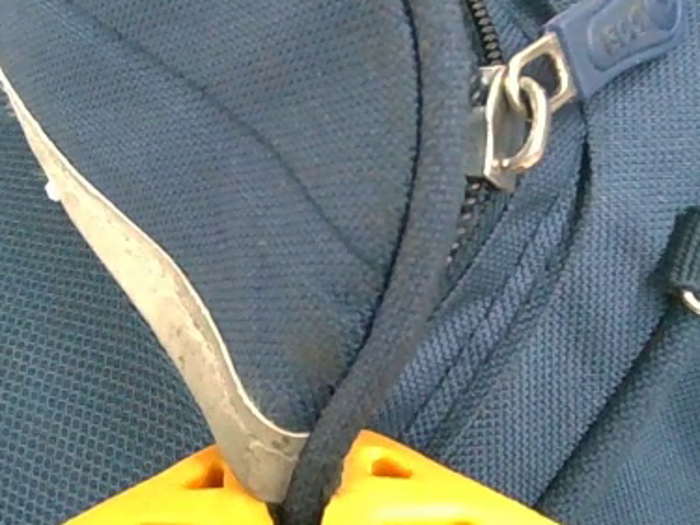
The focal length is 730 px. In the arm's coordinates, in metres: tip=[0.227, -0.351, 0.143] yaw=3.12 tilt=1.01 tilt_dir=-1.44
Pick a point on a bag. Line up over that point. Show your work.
Bag: at (219, 43)
Spot straight below the gripper: (291, 472)
Gap right in the picture: about 0.000 m
Gap up in the picture: about 0.039 m
Picture right, in the arm's axes = (cos(yaw), sin(yaw)) = (cos(3.12), sin(3.12)) = (-1.000, 0.022)
Picture up, in the arm's axes = (-sin(yaw), cos(yaw)) = (-0.022, -1.000)
Move = gap right * picture right + gap up * picture up = 0.000 * (-1.000, 0.022) + 0.039 * (-0.022, -1.000) = (-0.001, -0.039) m
Goal = tip + move = (0.227, -0.351) + (-0.001, -0.039) = (0.226, -0.390) m
Distance to move = sqrt((-0.001)^2 + (-0.039)^2) = 0.039 m
Lined up already (within 0.02 m)? 0.039 >= 0.02, so no
